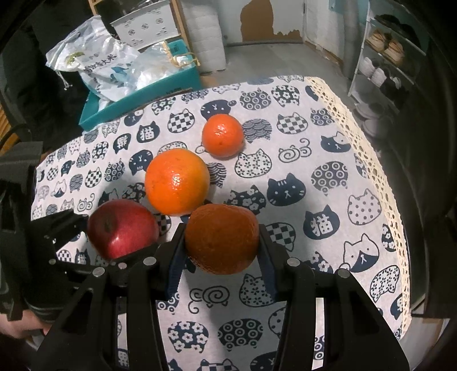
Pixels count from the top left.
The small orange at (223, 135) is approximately 1.8 in in width.
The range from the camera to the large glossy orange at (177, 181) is 5.8 in.
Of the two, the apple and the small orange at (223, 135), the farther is the small orange.
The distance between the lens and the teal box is 13.8 in.
